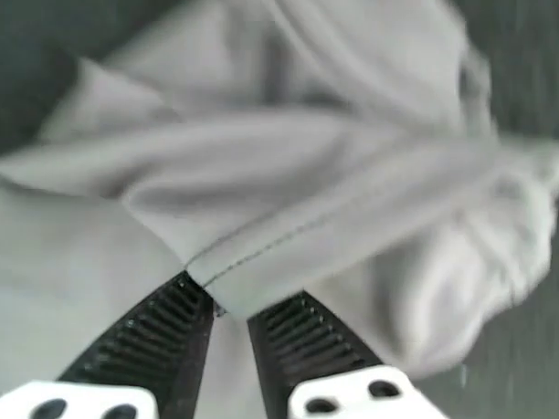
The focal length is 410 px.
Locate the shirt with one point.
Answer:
(257, 156)

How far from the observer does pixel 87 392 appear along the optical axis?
84 millimetres

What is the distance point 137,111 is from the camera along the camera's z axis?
132 mm

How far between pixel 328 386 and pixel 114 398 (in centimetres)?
4.4

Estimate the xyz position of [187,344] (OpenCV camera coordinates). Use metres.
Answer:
(-0.024, 0.035, 0.107)

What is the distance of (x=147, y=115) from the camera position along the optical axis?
0.436 ft

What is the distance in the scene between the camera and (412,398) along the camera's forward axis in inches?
3.47

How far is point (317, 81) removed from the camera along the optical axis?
0.132 meters

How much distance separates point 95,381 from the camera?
89 mm

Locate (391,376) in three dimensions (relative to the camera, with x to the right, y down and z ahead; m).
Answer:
(0.025, 0.037, 0.094)

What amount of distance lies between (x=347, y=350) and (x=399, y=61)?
0.288 ft

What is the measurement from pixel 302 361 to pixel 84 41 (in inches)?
4.02

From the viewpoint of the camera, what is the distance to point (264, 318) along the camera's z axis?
0.397ft

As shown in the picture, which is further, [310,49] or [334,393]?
[310,49]

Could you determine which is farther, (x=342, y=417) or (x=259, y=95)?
(x=259, y=95)

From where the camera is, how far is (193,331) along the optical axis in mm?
112

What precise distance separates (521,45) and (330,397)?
0.342ft
